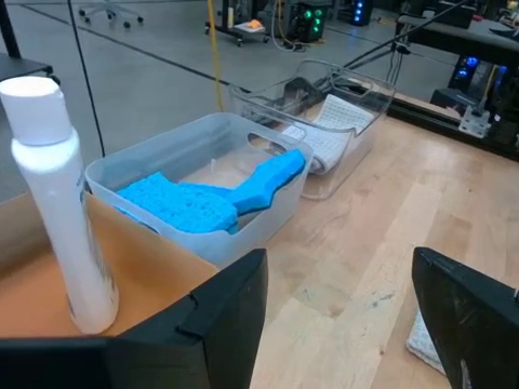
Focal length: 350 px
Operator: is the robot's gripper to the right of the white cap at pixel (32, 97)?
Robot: yes
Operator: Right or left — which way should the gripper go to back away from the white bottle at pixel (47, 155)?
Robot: right
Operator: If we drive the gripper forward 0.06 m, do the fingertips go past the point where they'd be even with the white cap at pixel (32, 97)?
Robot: no
